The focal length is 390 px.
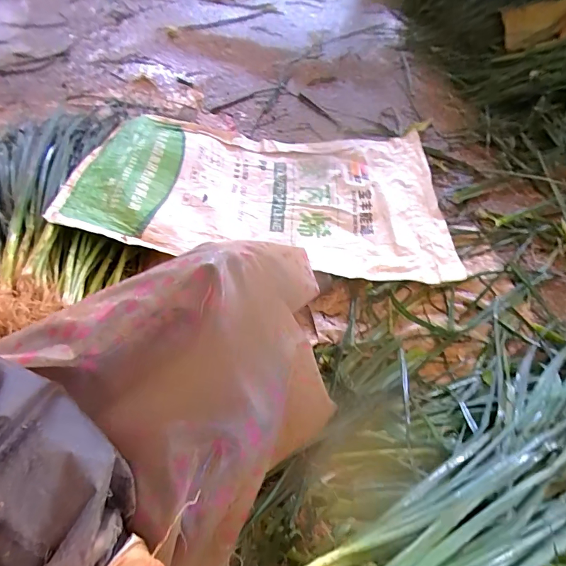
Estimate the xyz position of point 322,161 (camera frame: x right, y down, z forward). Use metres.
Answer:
(0.116, -0.353, 1.121)

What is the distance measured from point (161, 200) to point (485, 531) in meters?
0.845

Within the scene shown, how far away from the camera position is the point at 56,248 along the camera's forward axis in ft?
2.458

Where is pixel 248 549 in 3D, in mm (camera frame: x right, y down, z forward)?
(-48, 364, 527)

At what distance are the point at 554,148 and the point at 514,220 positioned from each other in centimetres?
41.0

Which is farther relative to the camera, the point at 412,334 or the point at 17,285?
the point at 412,334

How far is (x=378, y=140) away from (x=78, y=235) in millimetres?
887

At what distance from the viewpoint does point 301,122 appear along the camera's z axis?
125.0cm

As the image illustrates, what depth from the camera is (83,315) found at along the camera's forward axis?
1.278 feet

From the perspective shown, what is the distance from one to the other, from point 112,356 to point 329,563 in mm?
278

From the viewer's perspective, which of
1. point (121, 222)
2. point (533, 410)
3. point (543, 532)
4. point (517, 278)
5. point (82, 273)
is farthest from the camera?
point (517, 278)

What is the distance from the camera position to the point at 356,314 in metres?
0.848

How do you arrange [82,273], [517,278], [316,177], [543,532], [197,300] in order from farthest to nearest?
[316,177] → [517,278] → [82,273] → [543,532] → [197,300]

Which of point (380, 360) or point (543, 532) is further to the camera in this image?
point (380, 360)

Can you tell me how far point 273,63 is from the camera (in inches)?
57.91

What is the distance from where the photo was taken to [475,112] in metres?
1.402

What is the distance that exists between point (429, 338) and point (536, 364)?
21.5 centimetres

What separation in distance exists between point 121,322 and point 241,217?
24.88 inches

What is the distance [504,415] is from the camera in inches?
23.96

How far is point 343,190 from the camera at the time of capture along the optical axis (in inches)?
40.74

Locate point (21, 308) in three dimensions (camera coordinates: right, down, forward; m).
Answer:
(-0.420, 0.041, 0.620)

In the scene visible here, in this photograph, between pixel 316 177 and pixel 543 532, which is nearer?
pixel 543 532

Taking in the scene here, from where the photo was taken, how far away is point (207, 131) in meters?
1.156
